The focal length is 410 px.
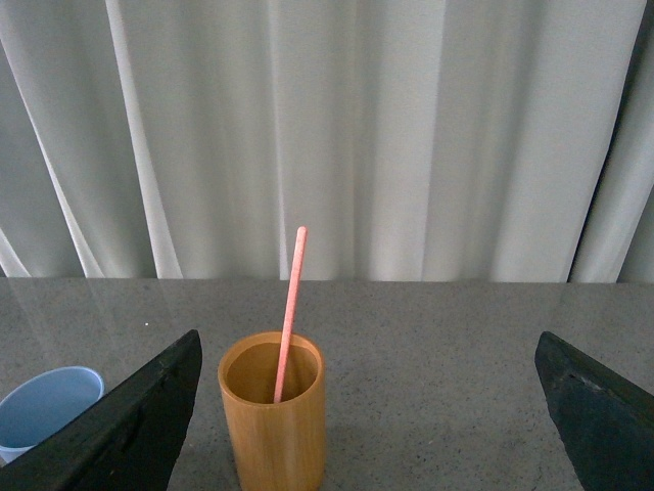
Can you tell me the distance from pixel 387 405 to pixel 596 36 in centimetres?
48.1

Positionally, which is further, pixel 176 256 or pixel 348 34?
pixel 176 256

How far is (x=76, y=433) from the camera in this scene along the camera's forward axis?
6.5 centimetres

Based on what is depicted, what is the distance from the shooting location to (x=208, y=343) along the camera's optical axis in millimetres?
527

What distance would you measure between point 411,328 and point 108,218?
475 millimetres

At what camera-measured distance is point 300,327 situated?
549 millimetres

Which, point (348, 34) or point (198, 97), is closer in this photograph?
point (348, 34)

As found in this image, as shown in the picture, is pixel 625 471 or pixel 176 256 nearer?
pixel 625 471

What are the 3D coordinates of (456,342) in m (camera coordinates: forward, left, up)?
(0.520, -0.165, -0.117)

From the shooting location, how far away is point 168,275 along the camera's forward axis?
65.9cm

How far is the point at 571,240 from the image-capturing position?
0.607 meters

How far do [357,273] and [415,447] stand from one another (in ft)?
1.064

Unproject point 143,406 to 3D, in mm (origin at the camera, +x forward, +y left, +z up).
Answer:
(73, 33, -28)

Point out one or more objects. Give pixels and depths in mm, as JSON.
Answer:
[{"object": "holder", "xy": [273, 431], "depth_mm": 289}]

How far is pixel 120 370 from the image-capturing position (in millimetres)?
488

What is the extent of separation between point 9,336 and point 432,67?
650mm

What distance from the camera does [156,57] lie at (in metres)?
0.478

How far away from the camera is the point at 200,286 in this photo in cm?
63.7
